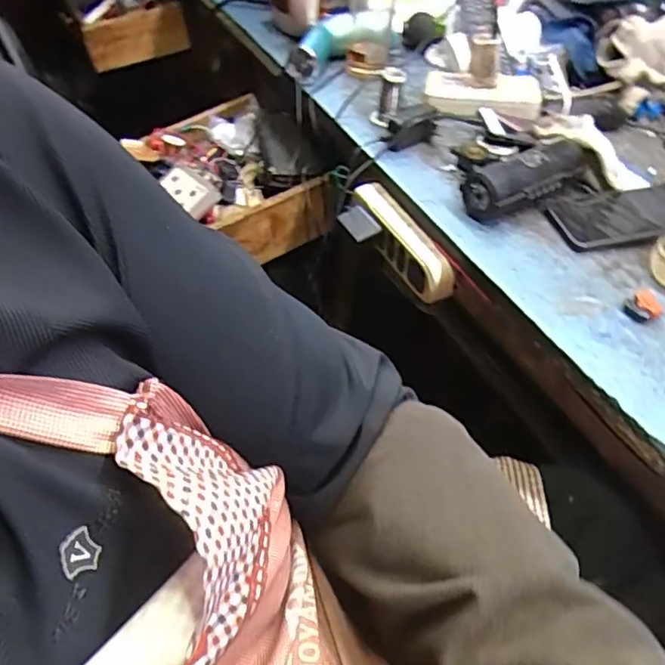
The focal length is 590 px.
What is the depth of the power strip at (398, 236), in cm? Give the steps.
Edge pixels: (356, 187), (449, 297)
Actual size ≈ 16.8 cm
Apparent size = √((449 - 356)² + (297 - 187)²) = 144 px
Distance from the camera = focal length × actual size / apparent size = 590 × 16.8 / 144 = 68.8 cm
